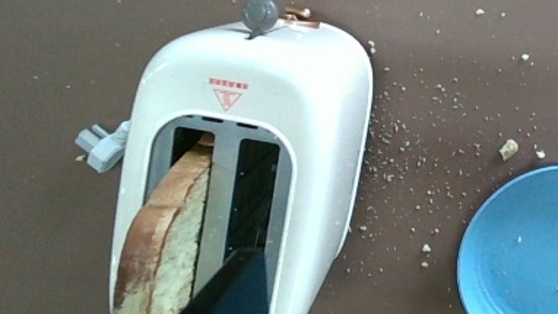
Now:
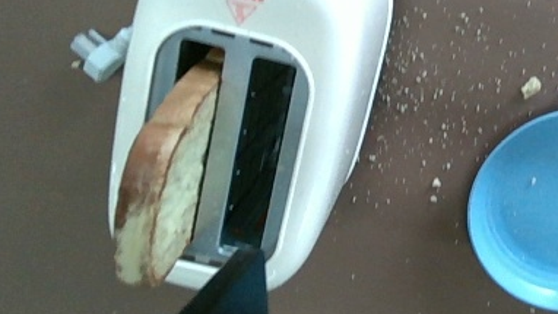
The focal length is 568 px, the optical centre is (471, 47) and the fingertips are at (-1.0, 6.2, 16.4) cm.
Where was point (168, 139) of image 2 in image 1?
[162, 219]
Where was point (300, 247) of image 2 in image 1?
out of view
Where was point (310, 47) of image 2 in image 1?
[291, 126]
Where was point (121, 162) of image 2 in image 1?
[120, 245]
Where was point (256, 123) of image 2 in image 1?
[247, 201]
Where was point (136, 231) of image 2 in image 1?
[133, 308]
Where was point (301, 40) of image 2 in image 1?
[283, 120]
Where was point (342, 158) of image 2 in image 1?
[329, 229]
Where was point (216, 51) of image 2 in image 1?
[207, 136]
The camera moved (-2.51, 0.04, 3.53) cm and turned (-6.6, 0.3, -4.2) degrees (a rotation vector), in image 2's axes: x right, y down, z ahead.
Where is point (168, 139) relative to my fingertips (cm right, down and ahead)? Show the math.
Same point in image 1: (162, 219)
Lens distortion: small, but the shift is too small to rely on once the turn is undone
Depth by eye ~ 27.3 cm
Right of the camera ~ -14.7 cm
Down from the camera ~ 4.5 cm
Offset = (right, down, depth) - fingertips = (-14.7, 4.5, 27.3) - (-1.0, 6.2, 16.4) = (-13.7, -1.7, 10.9) cm
Would the fingertips close on that exact spot? no
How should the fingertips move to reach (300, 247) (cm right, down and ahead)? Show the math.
Same point in image 1: out of view, so can't triangulate
Depth by eye ~ 34.9 cm
Right of the camera = (x - centre x) * depth / focal length = (300 - 471) * 34.9 / 568 = -10.5 cm
Down from the camera = (y - centre y) * depth / focal length = (247 - 47) * 34.9 / 568 = 12.3 cm
Offset = (right, down, depth) - fingertips = (-10.5, 12.3, 34.9) - (-1.0, 6.2, 16.4) = (-9.5, 6.1, 18.5) cm
Would the fingertips close on that exact spot? no
